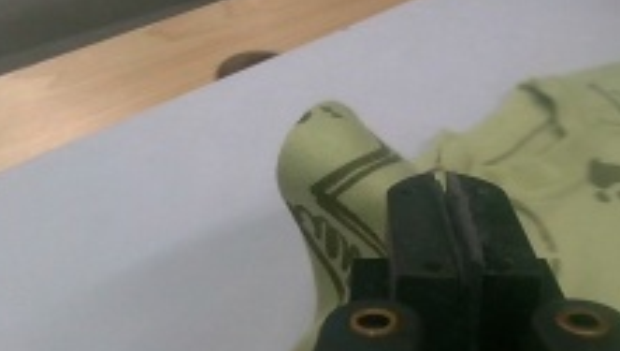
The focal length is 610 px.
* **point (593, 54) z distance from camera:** 13.6 inches.
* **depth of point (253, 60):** 14.6 inches.
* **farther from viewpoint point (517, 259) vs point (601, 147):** Point (601, 147).
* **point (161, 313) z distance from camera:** 8.5 inches.
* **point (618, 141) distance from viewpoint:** 11.0 inches.
